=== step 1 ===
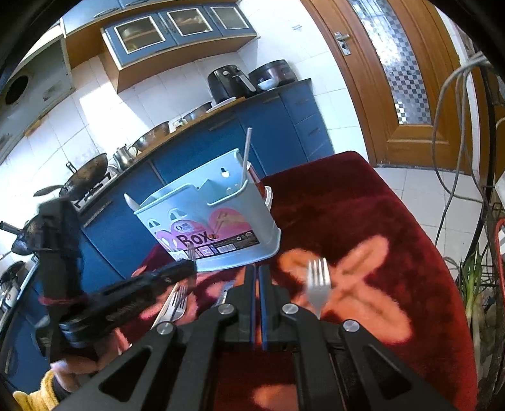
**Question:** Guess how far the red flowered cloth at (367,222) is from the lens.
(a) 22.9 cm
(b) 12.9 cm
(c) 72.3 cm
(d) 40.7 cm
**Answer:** a

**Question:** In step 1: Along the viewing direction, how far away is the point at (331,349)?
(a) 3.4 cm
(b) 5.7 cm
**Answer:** b

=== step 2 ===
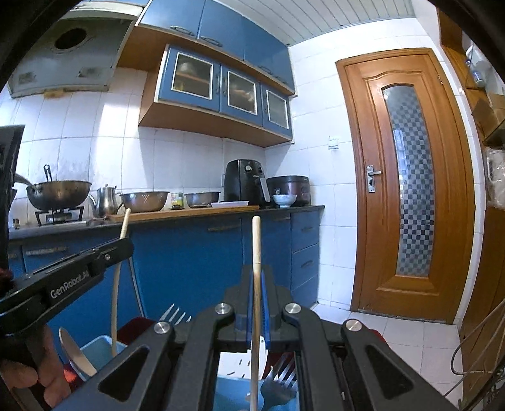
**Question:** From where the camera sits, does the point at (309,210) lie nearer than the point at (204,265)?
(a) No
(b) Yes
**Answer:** a

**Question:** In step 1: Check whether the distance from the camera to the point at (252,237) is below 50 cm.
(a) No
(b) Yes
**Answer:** b

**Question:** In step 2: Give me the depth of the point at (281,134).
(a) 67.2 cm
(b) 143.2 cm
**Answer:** b

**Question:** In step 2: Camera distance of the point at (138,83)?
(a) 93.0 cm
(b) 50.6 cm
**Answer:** a

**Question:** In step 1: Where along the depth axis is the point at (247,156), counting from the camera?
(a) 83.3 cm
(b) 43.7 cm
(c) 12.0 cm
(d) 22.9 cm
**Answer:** d

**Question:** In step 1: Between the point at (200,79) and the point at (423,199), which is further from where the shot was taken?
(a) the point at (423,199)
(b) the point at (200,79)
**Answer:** b

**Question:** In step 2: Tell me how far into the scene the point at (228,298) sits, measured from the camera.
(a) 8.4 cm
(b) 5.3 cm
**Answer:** a

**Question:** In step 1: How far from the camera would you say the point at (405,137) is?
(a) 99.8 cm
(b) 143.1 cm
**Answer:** a

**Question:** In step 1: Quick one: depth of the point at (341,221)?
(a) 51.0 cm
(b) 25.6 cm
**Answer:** b

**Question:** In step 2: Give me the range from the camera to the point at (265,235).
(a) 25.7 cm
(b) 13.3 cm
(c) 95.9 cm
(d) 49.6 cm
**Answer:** c

